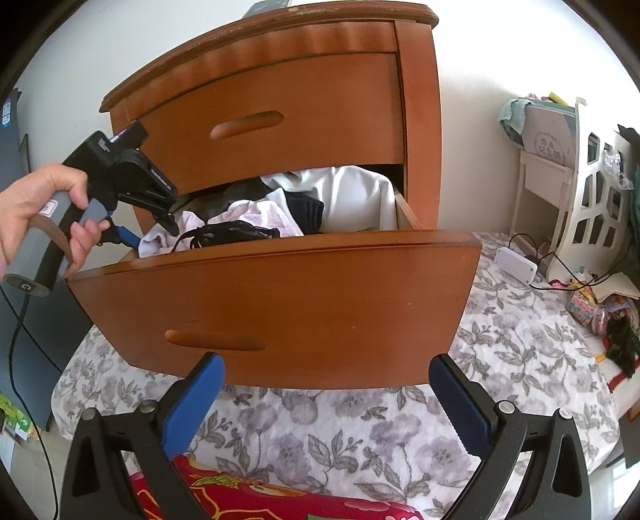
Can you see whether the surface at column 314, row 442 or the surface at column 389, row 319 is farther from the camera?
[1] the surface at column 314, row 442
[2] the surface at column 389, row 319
[1]
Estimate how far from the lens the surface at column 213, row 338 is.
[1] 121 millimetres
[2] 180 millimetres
[2]
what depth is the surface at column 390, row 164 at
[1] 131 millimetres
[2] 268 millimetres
[2]
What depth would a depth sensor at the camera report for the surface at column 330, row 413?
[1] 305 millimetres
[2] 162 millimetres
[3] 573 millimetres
[1]
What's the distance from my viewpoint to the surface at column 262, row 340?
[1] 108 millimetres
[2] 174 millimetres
[2]
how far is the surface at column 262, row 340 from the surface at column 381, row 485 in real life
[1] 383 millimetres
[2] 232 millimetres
[2]
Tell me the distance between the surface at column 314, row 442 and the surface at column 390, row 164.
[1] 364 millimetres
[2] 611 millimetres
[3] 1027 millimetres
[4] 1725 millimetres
[1]
